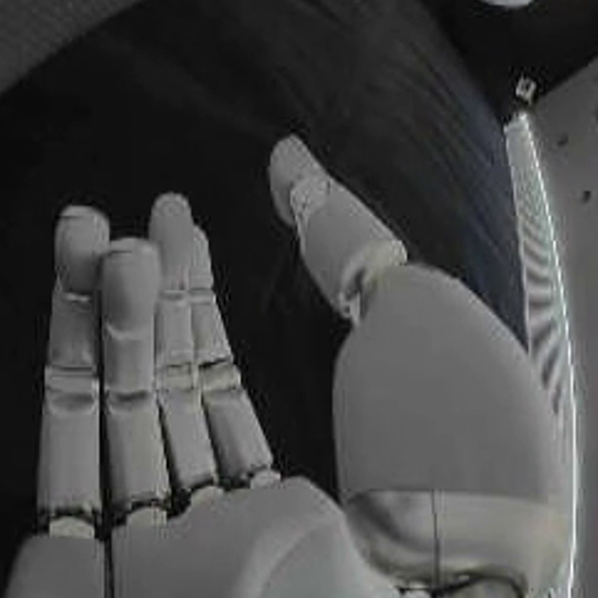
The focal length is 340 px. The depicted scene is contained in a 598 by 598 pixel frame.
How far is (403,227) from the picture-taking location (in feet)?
3.92

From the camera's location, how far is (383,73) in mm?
1358

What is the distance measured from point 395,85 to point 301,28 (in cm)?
54.9

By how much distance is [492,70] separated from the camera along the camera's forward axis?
2231 millimetres

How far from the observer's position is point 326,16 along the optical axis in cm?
120.0

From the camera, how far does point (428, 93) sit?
1.61m

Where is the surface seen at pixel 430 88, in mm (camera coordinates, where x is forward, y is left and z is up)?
(1647, -745, 937)

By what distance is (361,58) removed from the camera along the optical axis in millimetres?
1274

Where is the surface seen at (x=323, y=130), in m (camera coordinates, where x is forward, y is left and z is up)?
(1.033, -0.084, 0.440)

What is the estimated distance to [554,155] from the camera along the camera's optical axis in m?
2.08

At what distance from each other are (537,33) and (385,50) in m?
1.75

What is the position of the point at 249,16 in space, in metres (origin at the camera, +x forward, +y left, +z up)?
(0.936, 0.155, 0.744)

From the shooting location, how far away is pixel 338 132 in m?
1.08

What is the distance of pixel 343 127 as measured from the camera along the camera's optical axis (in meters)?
1.10
